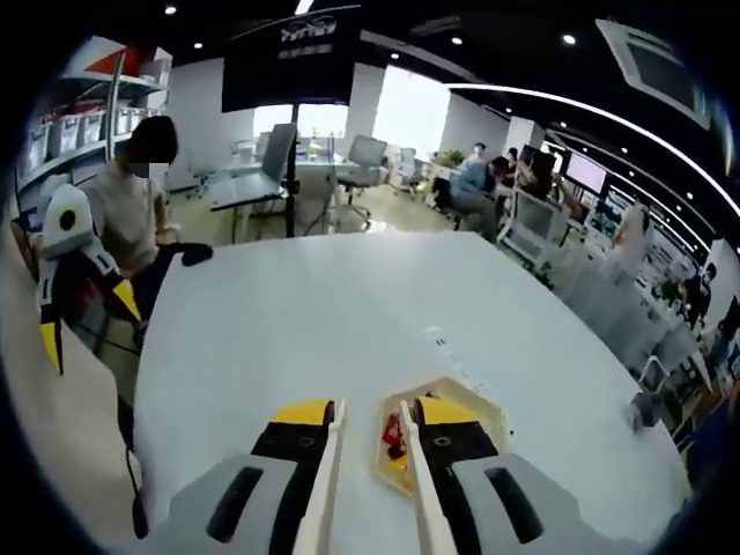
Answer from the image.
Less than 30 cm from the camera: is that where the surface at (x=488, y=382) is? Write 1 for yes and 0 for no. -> 0
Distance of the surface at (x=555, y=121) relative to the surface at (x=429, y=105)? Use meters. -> 3.039 m.
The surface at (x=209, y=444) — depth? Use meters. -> 0.227 m.
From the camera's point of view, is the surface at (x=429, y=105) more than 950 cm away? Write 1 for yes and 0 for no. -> 0
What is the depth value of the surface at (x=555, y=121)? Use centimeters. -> 347.5 cm.
